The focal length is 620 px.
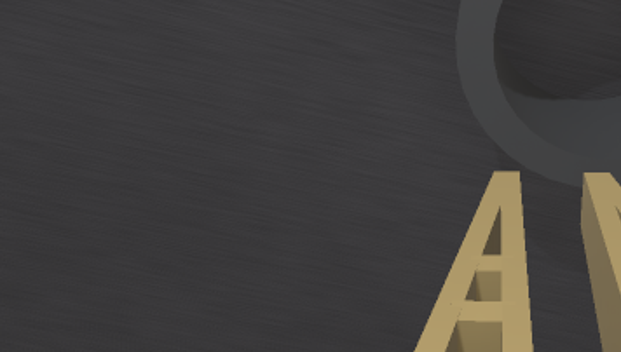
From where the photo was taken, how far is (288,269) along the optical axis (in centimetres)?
29.6

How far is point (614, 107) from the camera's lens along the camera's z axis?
21.1 centimetres

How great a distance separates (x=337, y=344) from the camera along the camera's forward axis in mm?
312

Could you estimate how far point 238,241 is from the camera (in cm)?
29.5

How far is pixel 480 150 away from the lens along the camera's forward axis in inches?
9.64
